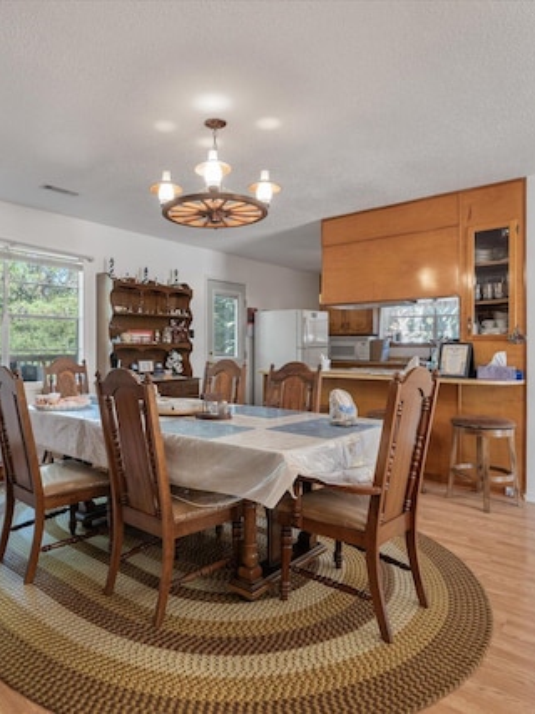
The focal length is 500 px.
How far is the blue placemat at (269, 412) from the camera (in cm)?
295.5
